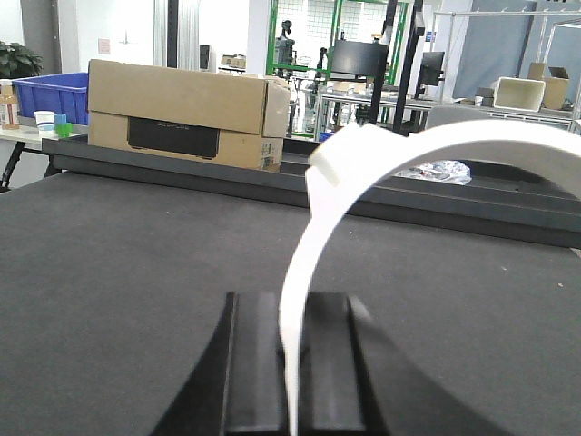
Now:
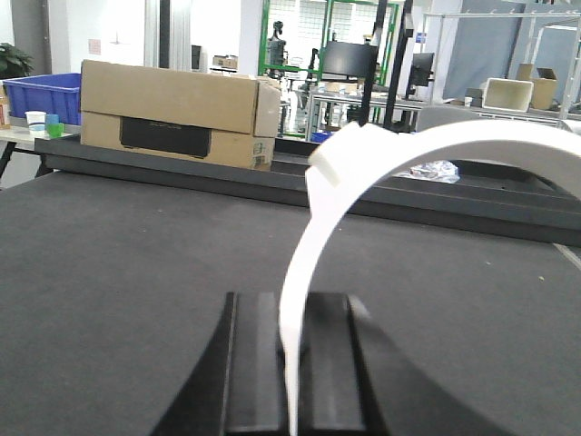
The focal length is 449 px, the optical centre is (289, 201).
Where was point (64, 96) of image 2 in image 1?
[73, 96]
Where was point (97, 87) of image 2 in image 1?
[105, 87]
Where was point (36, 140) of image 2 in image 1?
[43, 140]
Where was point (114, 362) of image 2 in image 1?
[119, 372]
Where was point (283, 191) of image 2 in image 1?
[292, 192]
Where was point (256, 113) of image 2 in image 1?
[265, 114]
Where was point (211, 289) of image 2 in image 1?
[218, 294]
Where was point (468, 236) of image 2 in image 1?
[483, 240]
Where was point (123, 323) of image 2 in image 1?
[129, 330]
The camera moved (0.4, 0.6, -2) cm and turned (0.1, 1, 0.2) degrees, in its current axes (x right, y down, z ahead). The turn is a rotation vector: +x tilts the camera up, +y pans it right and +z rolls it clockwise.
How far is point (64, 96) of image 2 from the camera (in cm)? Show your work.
Same point in image 1: (73, 96)
Lens distortion: small
Corrected for the turn = (73, 96) rotated by (-0.1, -1, -0.2) degrees = (63, 97)
Disparity in x = 63 - 64 = -1 px, too small to triangulate
Depth ≈ 182.1 cm
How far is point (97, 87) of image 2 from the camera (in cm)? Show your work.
Same point in image 1: (105, 87)
Lens distortion: small
Corrected for the turn = (105, 87) rotated by (-0.1, -1, -0.2) degrees = (95, 88)
Disparity in x = 95 - 97 = -2 px, too small to triangulate
Depth ≈ 116.0 cm
